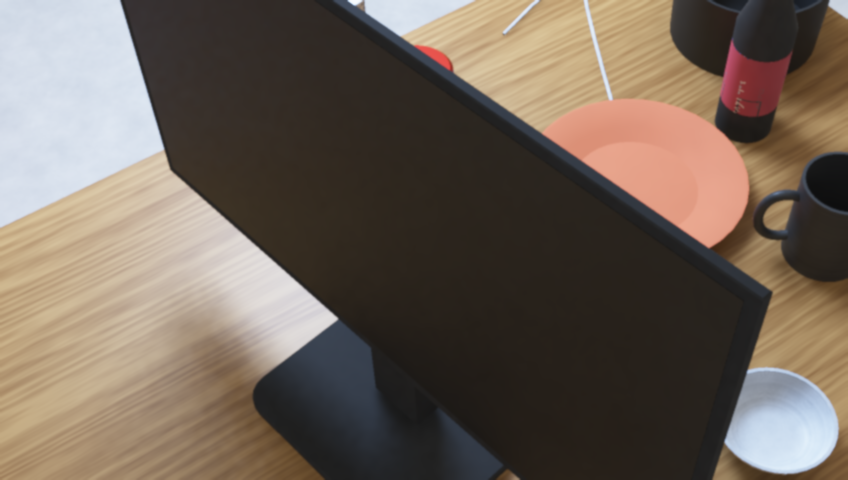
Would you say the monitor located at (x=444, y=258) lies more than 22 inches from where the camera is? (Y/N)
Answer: Y
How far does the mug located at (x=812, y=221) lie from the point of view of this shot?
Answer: I'd say 43.1 inches.
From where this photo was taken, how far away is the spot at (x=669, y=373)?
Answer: It's about 25.9 inches away.
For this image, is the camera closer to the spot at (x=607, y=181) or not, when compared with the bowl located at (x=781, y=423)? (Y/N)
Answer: Y
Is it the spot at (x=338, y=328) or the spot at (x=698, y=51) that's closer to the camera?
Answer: The spot at (x=338, y=328), by the look of it.
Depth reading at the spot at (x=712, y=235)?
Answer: 45.7 inches.
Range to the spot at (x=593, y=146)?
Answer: 49.5 inches from the camera.
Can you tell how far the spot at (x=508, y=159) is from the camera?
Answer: It's about 25.8 inches away.
